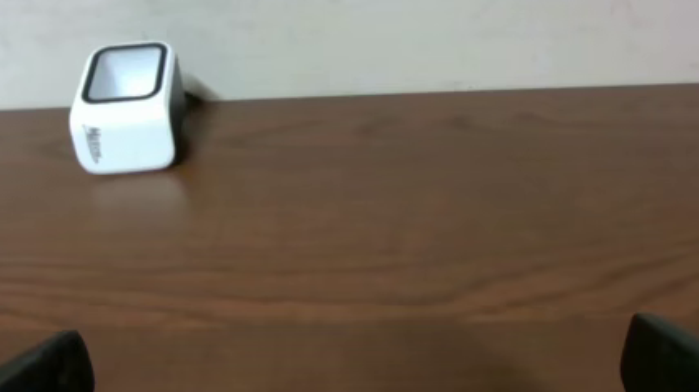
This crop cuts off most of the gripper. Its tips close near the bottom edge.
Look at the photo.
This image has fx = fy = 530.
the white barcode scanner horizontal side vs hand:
left
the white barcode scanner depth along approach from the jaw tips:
37.0cm
